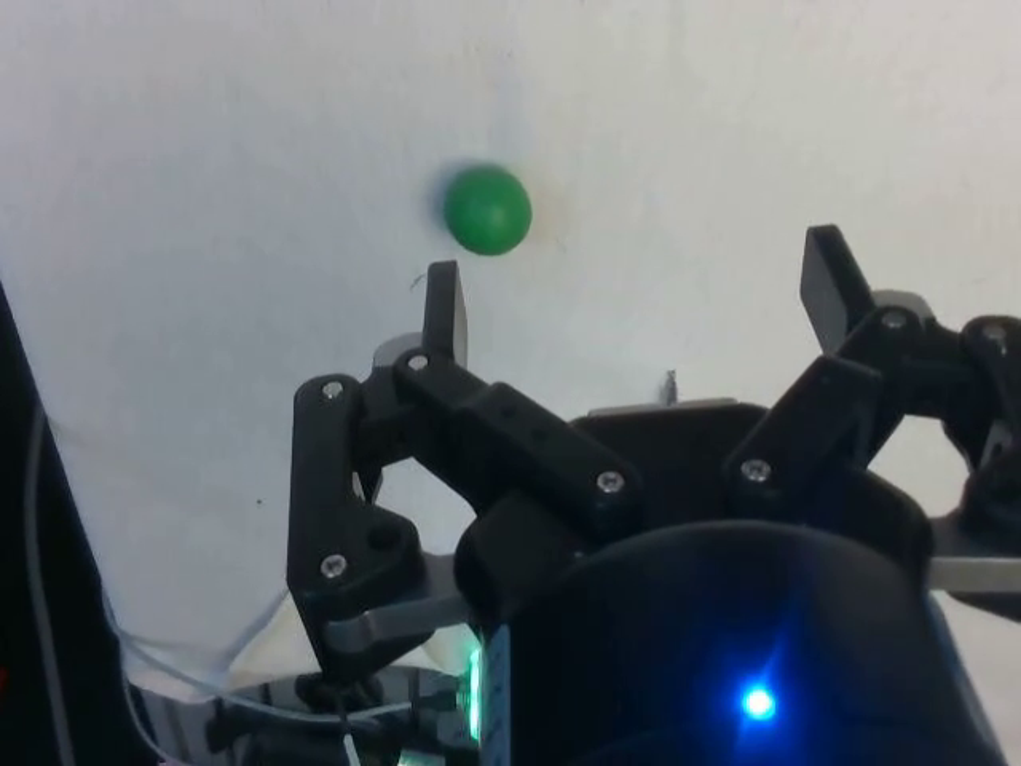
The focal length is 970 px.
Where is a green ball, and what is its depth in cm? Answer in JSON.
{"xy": [487, 209], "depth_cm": 46.0}
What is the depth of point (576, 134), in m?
0.476
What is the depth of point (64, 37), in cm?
44.7
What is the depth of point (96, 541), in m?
0.678
